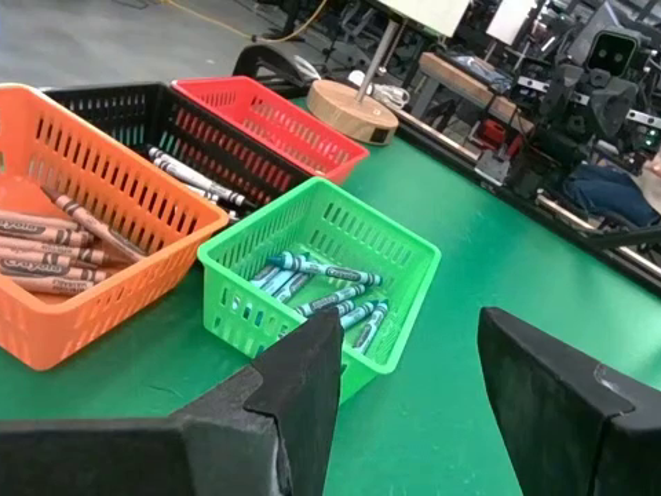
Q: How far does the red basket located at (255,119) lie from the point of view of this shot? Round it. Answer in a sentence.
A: The depth of the red basket located at (255,119) is 48 cm.
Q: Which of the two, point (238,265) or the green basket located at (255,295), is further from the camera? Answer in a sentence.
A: Of point (238,265) and the green basket located at (255,295), the more remote from the camera is point (238,265).
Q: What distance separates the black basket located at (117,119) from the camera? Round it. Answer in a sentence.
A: From the lens, the black basket located at (117,119) is about 36 cm away.
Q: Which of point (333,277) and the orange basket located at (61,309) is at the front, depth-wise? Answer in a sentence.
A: In the comparison between point (333,277) and the orange basket located at (61,309), the closer to the camera is the orange basket located at (61,309).
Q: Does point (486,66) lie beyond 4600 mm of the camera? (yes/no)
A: no
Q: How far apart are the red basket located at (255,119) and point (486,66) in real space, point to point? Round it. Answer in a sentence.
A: The straight-line distance between the red basket located at (255,119) and point (486,66) is 198 cm.
